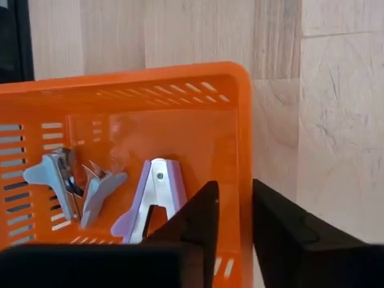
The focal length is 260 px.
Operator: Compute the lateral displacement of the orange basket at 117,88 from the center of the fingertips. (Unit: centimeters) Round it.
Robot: left 5 cm
